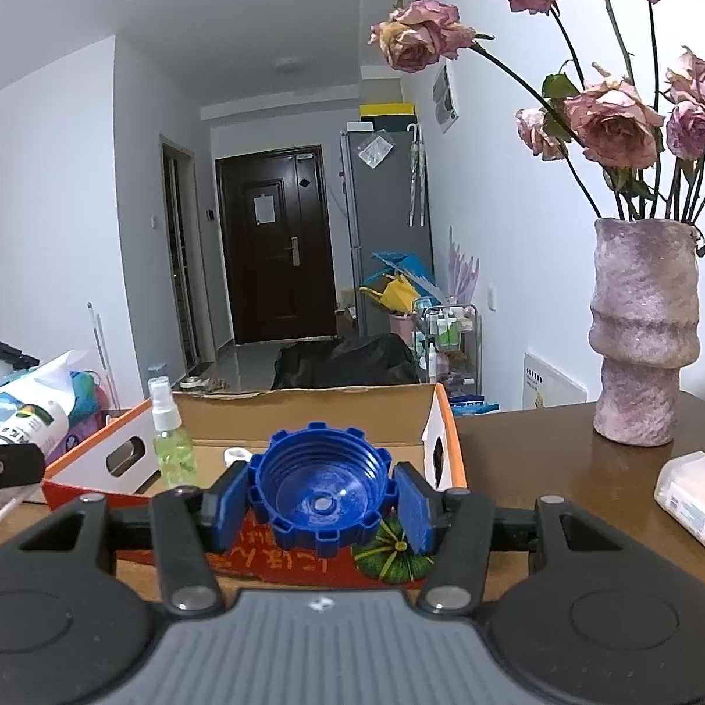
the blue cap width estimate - 46 millimetres.
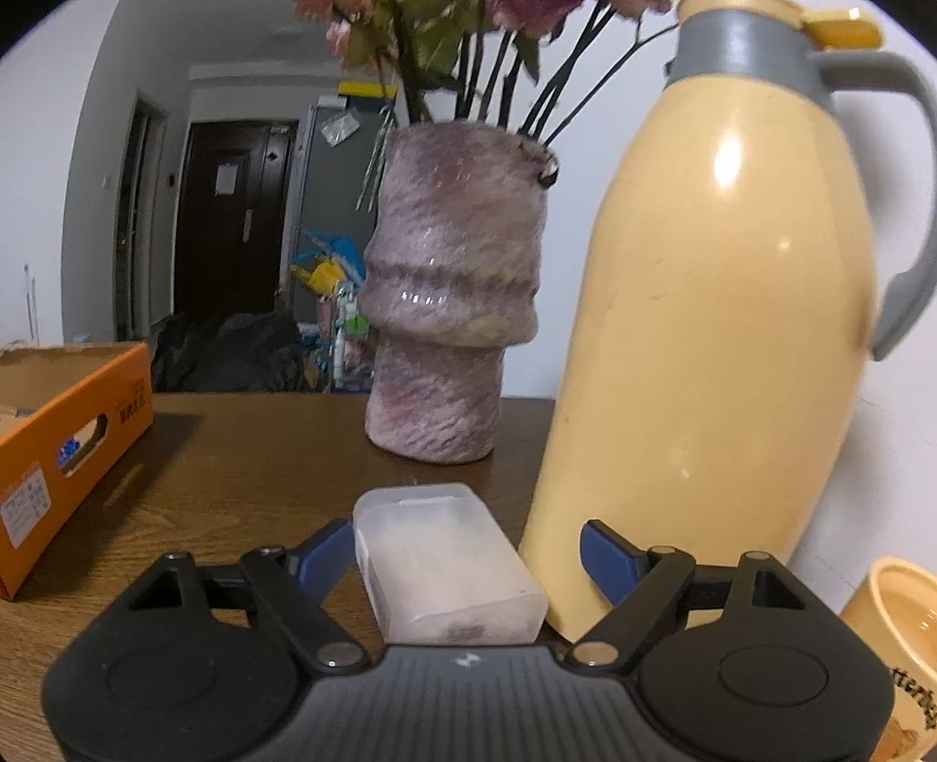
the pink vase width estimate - 119 millimetres.
